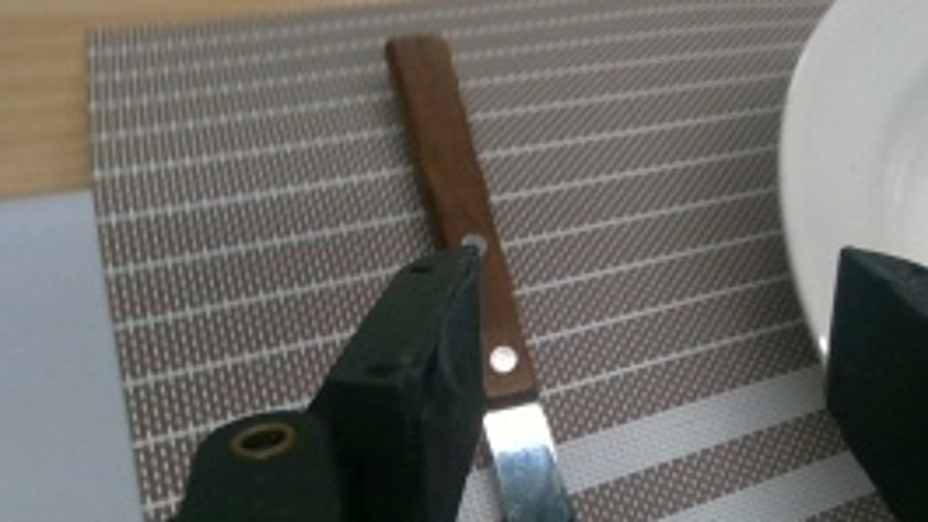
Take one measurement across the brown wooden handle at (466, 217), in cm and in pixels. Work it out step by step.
Physical span ~ 1.3 cm
Edges: (433, 227), (487, 212)
Span in the image = sqrt((487 - 433)**2 + (227 - 212)**2) = 56 px
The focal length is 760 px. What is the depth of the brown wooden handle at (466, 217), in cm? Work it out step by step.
Depth = focal length * physical span / span in the image = 760 * 1.3 / 56 = 17.6 cm
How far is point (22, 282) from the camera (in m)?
0.16
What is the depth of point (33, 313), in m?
0.16
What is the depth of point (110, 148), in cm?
17.8
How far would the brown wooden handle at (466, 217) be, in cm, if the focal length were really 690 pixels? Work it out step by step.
Depth = focal length * physical span / span in the image = 690 * 1.3 / 56 = 16.0 cm
